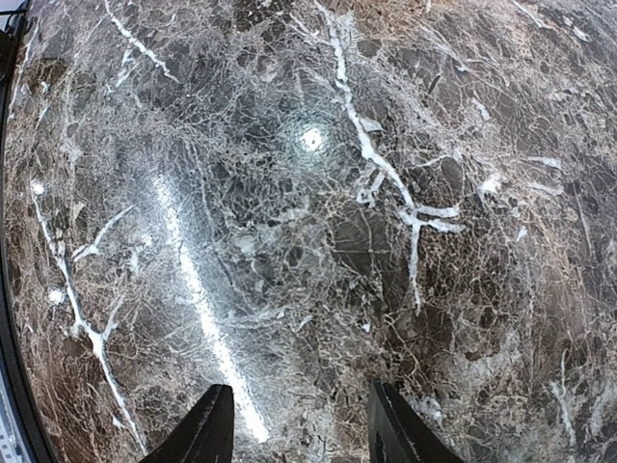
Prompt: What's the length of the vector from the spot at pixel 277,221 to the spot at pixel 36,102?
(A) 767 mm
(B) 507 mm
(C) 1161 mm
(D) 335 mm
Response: D

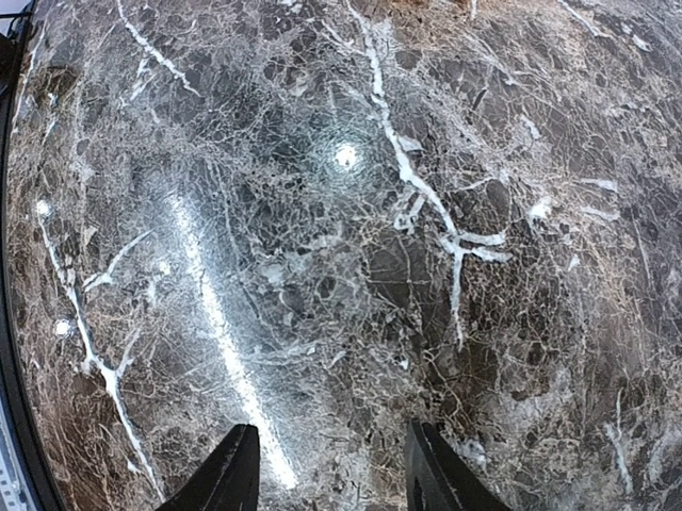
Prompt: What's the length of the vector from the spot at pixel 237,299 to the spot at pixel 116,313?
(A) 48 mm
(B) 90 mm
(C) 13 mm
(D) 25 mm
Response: B

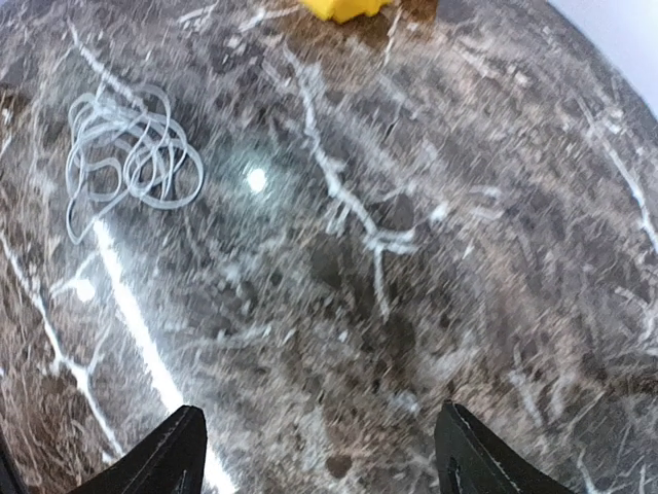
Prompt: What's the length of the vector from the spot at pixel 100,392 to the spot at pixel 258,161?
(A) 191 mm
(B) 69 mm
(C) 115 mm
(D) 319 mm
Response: A

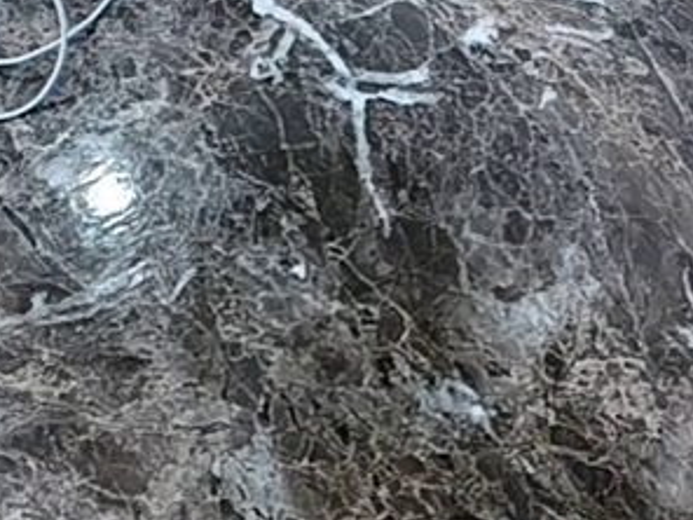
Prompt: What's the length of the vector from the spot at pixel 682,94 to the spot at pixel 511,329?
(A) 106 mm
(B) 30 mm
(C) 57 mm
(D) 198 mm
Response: A

